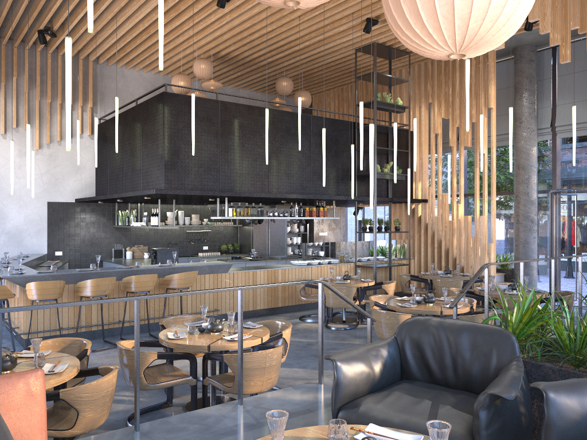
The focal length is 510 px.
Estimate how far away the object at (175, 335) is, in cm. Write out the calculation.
Edge pixels: (167, 336), (186, 335)
True size ≈ 18.2 cm
Size in pixels = √((186 − 167)² + (336 − 335)²) = 19 px
Distance = focal length × true size / size in pixels = 510 × 18.2 / 19 = 488.5 cm
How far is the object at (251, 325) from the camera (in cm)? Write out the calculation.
Edge pixels: (243, 325), (262, 325)
True size ≈ 20.8 cm
Size in pixels = 262 − 243 = 19 px
Distance = focal length × true size / size in pixels = 510 × 20.8 / 19 = 558.3 cm
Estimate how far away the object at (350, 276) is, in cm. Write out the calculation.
Edge pixels: (335, 276), (355, 276)
True size ≈ 37.1 cm
Size in pixels = 355 − 335 = 20 px
Distance = focal length × true size / size in pixels = 510 × 37.1 / 20 = 946.0 cm
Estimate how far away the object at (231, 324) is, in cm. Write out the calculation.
Edge pixels: (231, 311), (231, 334)
True size ≈ 22.3 cm
Size in pixels = 334 − 311 = 23 px
Distance = focal length × true size / size in pixels = 510 × 22.3 / 23 = 494.5 cm
